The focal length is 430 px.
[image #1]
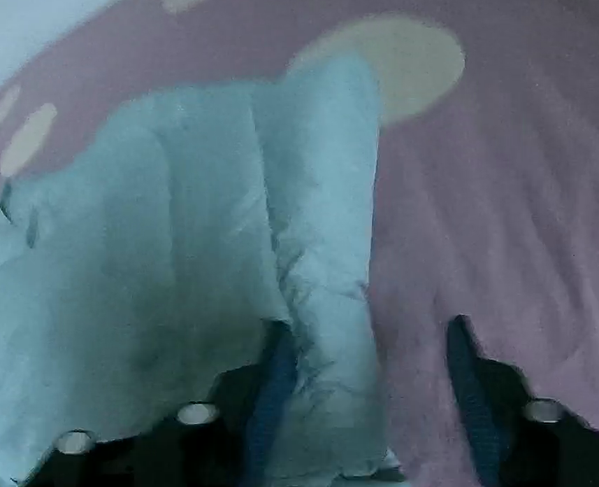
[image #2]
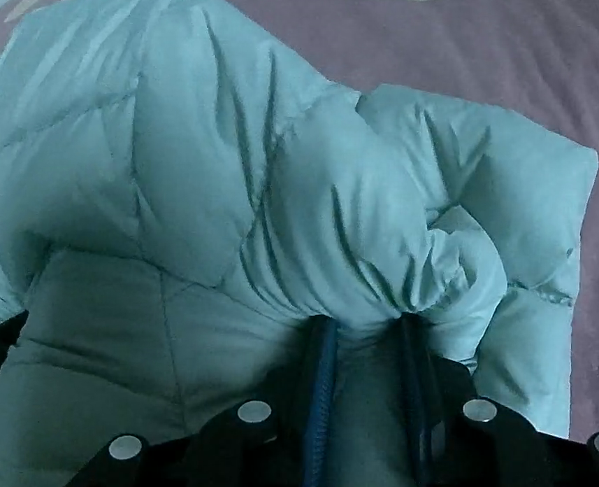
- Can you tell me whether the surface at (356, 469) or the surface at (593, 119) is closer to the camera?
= surface at (356, 469)
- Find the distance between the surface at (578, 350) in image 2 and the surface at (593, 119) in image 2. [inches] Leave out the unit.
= 3.7
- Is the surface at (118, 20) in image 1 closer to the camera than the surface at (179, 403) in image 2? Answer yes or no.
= no
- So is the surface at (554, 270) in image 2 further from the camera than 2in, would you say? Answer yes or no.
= yes
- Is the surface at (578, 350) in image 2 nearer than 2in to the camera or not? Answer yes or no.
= no
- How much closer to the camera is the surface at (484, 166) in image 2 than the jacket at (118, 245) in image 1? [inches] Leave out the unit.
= 4.8
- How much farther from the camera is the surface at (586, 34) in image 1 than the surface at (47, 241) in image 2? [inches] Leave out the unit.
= 2.4
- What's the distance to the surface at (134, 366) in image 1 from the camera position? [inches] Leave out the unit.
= 7.3
